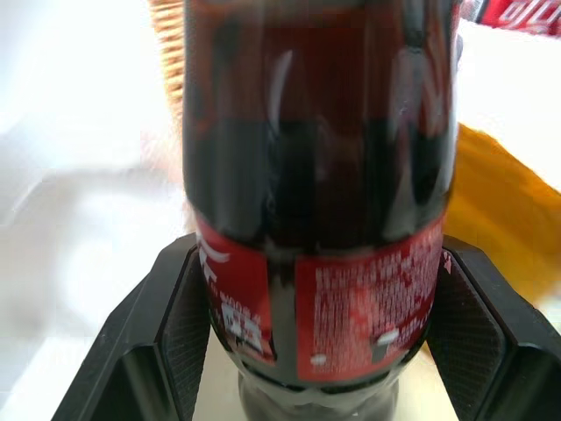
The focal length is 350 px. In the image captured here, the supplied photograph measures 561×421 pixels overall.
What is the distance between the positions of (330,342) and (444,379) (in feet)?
0.10

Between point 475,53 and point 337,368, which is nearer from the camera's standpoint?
point 337,368

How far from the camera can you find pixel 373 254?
0.06m

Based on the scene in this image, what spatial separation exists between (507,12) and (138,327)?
0.23m

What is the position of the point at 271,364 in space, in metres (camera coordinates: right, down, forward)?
(-0.002, 0.029, 0.065)

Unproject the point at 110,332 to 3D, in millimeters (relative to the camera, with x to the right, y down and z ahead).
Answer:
(-30, 21, 61)

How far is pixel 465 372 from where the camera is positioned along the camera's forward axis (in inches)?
2.57

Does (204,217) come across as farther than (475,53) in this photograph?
No

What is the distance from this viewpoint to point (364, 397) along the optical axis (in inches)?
2.75

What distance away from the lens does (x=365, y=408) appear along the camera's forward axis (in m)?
0.08

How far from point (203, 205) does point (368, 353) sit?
40 millimetres

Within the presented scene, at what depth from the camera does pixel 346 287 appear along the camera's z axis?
5.6cm

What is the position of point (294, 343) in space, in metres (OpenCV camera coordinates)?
(0.002, 0.023, 0.061)

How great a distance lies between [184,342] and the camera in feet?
0.22

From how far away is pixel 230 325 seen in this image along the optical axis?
0.219ft

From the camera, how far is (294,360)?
0.06 metres

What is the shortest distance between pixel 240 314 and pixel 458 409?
0.156 feet

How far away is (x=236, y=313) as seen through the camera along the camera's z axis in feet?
0.21

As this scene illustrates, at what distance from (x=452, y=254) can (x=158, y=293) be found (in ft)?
0.20
